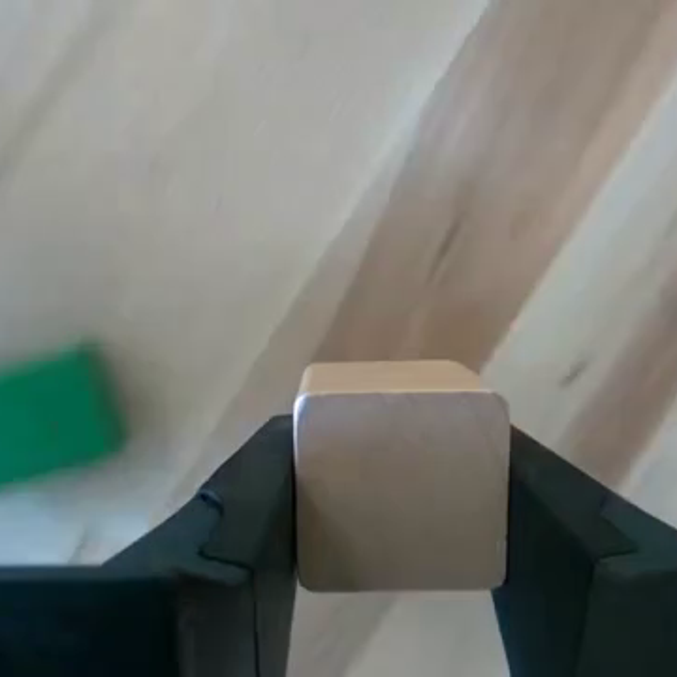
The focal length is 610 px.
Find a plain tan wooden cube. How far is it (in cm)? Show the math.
Position in the image: (401, 422)
Edge pixels: (296, 476), (506, 476)
Size in the image = 506 - 296 = 210 px
Physical size ≈ 2.9 cm
Depth = focal length · physical size / size in the image = 610 · 2.9 / 210 = 8.4 cm
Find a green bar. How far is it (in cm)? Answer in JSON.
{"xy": [21, 424], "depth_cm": 11.8}
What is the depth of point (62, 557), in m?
0.133
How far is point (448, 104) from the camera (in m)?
0.133
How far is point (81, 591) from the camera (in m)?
0.035
